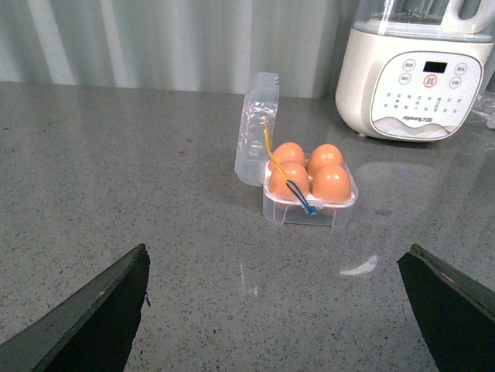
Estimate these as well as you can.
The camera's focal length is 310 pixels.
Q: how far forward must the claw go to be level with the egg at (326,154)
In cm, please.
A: approximately 24.7 centimeters
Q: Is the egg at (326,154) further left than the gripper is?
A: nope
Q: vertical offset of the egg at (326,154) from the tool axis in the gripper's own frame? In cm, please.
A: down 7.1 centimeters
